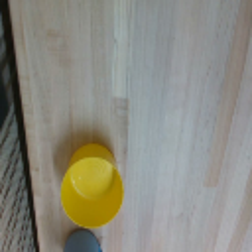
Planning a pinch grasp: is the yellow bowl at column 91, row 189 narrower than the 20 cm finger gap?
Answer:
Yes.
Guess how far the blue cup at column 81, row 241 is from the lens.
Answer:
51.6 cm.
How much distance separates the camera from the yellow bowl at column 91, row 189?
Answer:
48.2 cm.
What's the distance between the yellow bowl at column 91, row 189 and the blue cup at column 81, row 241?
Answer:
9.7 cm.
